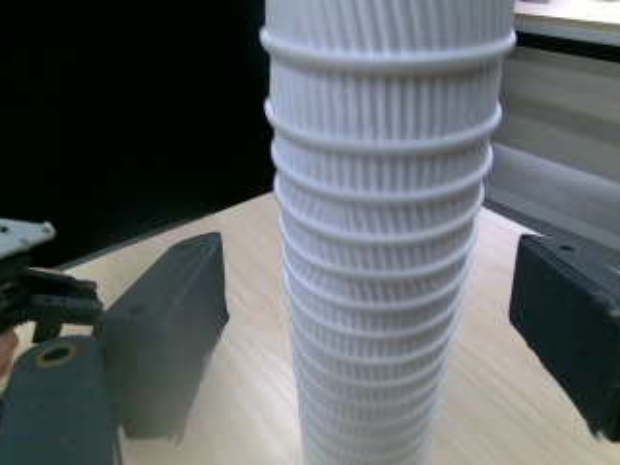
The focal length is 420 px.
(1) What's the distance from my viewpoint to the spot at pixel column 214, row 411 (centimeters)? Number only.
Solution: 35.0
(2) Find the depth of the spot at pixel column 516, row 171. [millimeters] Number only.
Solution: 1735
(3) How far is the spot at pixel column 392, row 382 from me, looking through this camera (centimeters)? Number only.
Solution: 17.2
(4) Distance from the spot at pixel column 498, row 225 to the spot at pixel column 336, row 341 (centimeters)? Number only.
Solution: 45.1
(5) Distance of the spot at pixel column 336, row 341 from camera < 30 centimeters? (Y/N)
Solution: Y
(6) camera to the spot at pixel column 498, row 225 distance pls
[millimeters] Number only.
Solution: 544
